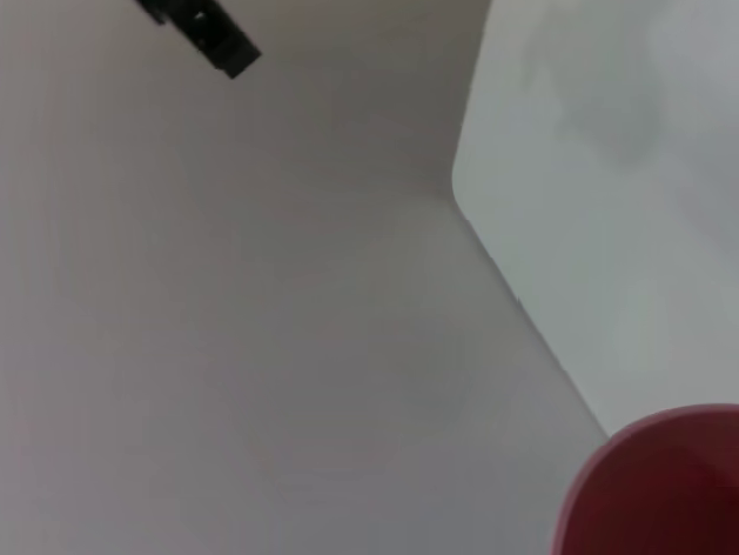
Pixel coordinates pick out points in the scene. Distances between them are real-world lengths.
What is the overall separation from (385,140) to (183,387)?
1.076ft

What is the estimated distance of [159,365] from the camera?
1.713 feet

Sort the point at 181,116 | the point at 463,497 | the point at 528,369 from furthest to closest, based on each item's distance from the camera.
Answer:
1. the point at 181,116
2. the point at 528,369
3. the point at 463,497

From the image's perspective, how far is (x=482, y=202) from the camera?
63.6 cm

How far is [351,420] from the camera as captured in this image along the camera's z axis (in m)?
0.505

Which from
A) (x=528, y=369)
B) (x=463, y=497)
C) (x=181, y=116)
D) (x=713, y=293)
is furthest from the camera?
(x=181, y=116)

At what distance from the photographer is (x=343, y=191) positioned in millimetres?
669

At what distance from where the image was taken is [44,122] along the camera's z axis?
67.0 cm

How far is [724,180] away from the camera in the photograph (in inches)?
14.48

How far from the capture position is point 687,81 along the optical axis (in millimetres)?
379

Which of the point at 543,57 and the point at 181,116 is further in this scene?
the point at 181,116

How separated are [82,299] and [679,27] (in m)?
0.445

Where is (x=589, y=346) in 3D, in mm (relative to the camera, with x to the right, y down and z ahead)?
(157, 49, 515)

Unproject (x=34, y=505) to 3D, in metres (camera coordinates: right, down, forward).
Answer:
(-0.208, 0.141, 0.446)

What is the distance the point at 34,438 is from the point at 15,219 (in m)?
0.208

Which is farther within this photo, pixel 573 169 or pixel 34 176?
pixel 34 176

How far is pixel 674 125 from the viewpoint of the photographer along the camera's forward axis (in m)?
0.393

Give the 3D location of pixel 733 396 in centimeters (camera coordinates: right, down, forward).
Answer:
(19.5, 6.4, 39.0)

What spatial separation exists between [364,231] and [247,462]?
0.246m

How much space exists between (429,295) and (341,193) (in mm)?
139

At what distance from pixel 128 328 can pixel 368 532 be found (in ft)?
0.775

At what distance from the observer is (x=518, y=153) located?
1.835 ft

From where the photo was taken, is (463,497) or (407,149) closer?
(463,497)
